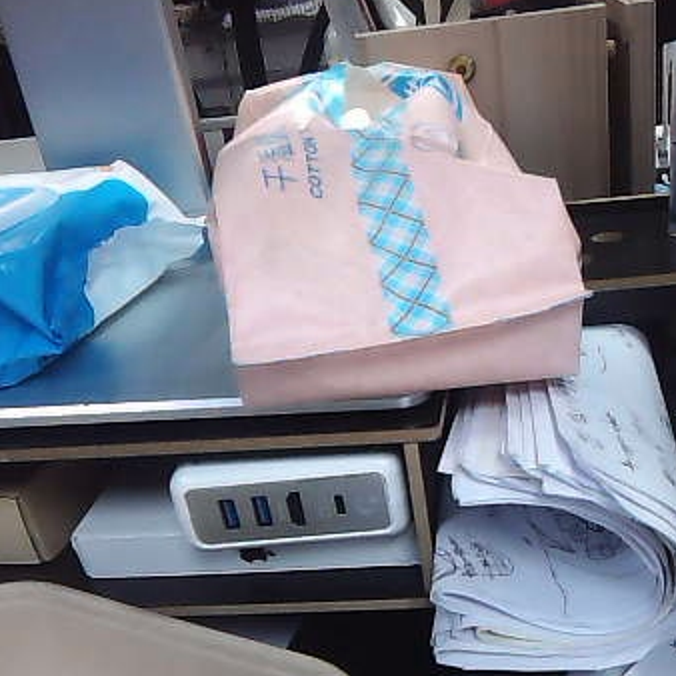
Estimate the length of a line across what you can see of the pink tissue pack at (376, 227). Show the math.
Actual span ≈ 10.6 cm
Edges: (210, 243), (564, 210)
Span in the image = √((564 - 210)² + (243 - 210)²) = 356 px
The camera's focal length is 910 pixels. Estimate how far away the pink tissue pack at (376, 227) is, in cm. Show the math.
Depth = focal length · actual span / span in the image = 910 · 10.6 / 356 = 27.1 cm
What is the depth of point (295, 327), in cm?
25.3
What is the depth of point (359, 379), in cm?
26.4
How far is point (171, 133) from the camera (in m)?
0.41
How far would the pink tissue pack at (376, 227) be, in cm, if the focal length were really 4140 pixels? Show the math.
Depth = focal length · actual span / span in the image = 4140 · 10.6 / 356 = 123.3 cm
